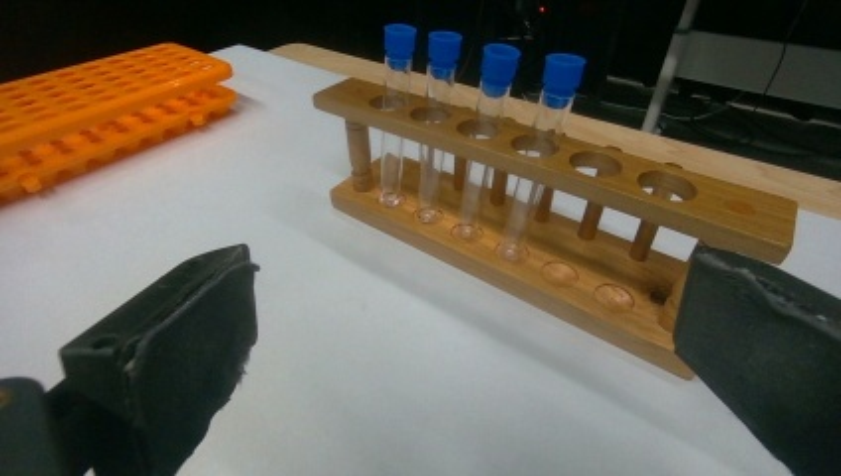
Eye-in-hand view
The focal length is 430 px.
The blue cap @ (500, 54) is approximately 0.6 inches in width.
Of the two, the orange rack @ (92, 112) and the blue cap @ (500, 54), the farther is the orange rack.
The object referred to as the blue cap @ (500, 54) is roughly 0.9 inches long.
